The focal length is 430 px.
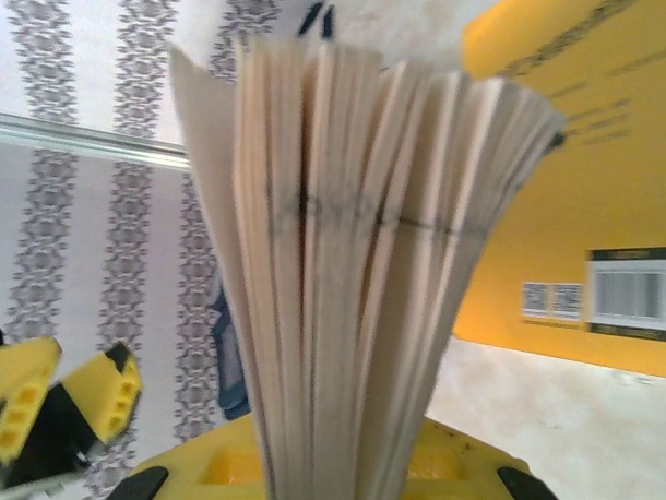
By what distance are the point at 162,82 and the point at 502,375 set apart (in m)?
0.709

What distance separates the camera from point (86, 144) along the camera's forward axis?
82.5 cm

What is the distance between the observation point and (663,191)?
0.178 meters

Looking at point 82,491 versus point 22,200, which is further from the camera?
point 22,200

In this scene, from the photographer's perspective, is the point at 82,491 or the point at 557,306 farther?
the point at 82,491

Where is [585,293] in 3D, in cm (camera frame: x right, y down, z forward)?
(12.0, 2.1, 20.3)

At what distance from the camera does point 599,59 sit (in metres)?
0.207

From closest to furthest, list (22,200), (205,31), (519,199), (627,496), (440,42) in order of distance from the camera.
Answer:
(627,496)
(519,199)
(440,42)
(205,31)
(22,200)

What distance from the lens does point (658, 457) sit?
0.600 ft

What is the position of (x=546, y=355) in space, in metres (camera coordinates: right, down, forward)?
(0.109, 0.054, 0.217)

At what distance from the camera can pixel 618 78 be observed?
198mm

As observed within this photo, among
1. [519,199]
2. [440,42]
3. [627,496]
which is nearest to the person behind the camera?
[627,496]

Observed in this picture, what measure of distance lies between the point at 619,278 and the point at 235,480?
18.9 centimetres

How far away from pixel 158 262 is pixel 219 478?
0.837 meters

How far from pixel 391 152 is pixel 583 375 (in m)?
0.215

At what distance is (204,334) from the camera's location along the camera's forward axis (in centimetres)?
82.6

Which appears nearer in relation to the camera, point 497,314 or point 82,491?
point 497,314

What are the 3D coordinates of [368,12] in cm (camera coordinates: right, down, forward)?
(3.7, -24.8, 45.0)

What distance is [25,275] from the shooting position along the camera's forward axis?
0.724m

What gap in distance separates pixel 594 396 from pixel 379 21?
0.382 metres

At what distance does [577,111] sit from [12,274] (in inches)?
33.01

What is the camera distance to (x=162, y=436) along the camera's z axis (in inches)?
28.93

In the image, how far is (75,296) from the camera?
0.749 meters
